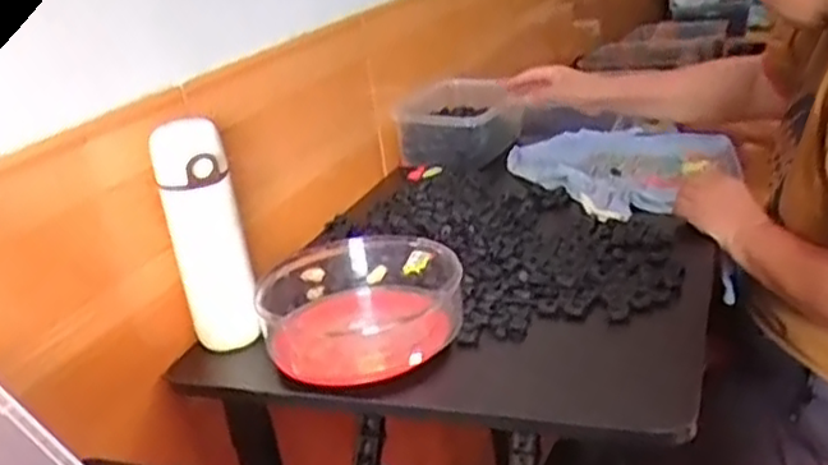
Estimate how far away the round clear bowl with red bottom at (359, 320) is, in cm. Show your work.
Endpoints: (255, 307), (462, 307)
Actual size: about 20.8 cm
Size in the image = 462 - 255 = 207 px
Focal length: about 830 px
Depth = focal length * actual size / size in the image = 830 * 20.8 / 207 = 83.4 cm
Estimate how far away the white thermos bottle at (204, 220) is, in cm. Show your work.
Endpoints: (179, 118), (236, 349)
Actual size: about 22.8 cm
Size in the image = sqrt((236 - 179)^2 + (349 - 118)^2) = 238 px
Depth = focal length * actual size / size in the image = 830 * 22.8 / 238 = 79.5 cm
